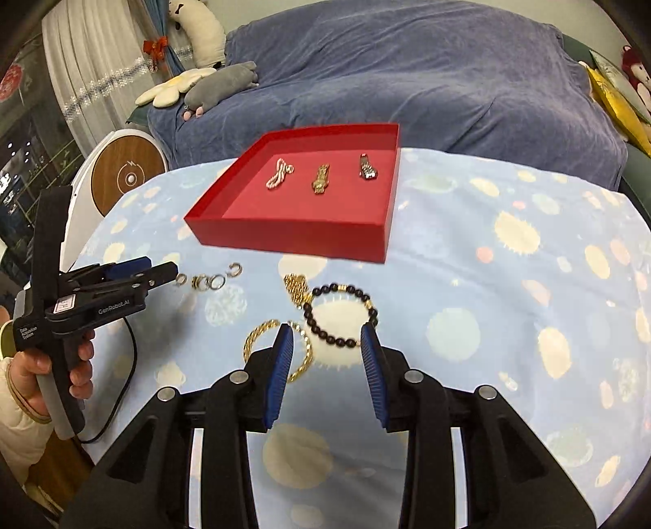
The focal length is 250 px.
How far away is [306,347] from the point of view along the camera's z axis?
0.643 ft

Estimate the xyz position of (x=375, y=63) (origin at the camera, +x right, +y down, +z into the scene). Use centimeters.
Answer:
(22.2, -89.6, 84.0)

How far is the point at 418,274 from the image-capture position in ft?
0.725

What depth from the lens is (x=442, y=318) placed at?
0.189 meters

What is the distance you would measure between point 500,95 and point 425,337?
3.013 ft

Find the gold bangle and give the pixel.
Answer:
(252, 337)

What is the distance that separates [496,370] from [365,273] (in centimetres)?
14.6

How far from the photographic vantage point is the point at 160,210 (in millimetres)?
412

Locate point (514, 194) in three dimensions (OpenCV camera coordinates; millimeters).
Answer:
(263, -97, 265)

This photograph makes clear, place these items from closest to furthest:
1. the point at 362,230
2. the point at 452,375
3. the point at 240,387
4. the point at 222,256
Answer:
the point at 240,387 < the point at 452,375 < the point at 362,230 < the point at 222,256

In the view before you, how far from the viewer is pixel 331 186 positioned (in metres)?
0.332

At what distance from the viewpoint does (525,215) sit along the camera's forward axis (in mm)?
238

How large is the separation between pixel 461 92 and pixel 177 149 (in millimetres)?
1293

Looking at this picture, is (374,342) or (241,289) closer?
(374,342)

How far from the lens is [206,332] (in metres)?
0.221

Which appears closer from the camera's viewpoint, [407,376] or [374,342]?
[407,376]

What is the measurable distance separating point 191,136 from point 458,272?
1.248 metres

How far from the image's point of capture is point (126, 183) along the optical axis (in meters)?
0.868

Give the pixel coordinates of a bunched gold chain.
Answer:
[296,287]
